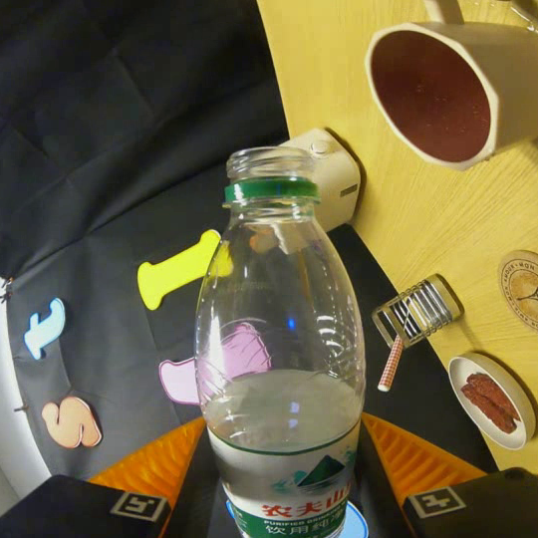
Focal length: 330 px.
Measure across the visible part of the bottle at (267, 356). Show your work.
True span ≈ 5.8 cm
Opposite edges: (195, 356), (364, 356)
Span in the image = 364 - 195 = 169 px
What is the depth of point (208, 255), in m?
0.859
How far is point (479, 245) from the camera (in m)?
0.319
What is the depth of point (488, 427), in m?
0.464
